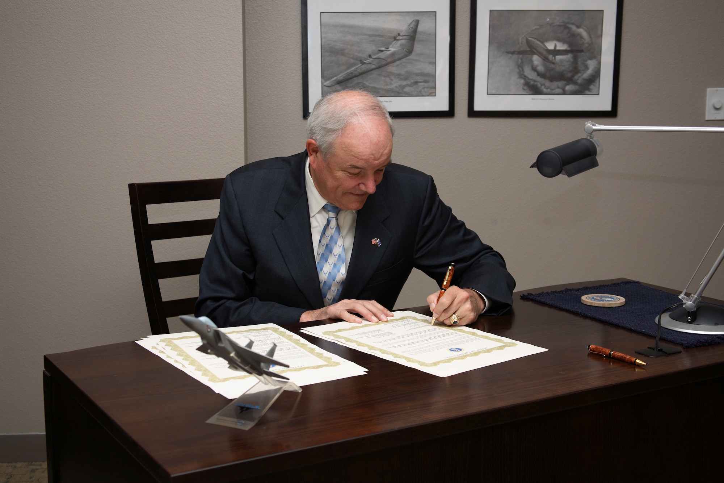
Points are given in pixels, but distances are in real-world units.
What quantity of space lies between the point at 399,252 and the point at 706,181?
7.50 ft

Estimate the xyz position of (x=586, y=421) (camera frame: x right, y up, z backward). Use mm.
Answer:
(431, -346, -1167)

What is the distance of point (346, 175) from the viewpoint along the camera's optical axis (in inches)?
69.1

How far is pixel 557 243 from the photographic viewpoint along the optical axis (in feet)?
10.8

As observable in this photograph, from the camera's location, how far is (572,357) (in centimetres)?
132

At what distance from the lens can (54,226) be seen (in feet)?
8.53

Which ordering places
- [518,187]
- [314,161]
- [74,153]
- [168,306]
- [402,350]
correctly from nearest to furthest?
[402,350] < [314,161] < [168,306] < [74,153] < [518,187]

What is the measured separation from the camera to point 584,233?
3.32m

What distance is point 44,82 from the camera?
2527 millimetres

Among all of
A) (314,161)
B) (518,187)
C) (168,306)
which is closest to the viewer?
(314,161)

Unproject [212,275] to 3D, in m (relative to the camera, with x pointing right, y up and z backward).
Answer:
(-0.45, -0.10, -1.81)

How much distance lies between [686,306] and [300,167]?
3.87ft

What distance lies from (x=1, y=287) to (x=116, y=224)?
1.84 ft

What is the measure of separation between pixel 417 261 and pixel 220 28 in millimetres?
1374

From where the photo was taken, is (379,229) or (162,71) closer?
(379,229)

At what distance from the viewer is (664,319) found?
1.58 m

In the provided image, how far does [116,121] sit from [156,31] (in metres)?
0.41

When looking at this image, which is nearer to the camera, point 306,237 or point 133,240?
point 306,237

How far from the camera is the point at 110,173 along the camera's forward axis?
260cm

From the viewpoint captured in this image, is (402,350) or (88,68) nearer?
(402,350)

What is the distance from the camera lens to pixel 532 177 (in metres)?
3.21

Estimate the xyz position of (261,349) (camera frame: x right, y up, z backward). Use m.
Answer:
(-0.22, -0.23, -1.31)

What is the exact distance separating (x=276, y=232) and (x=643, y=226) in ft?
7.78
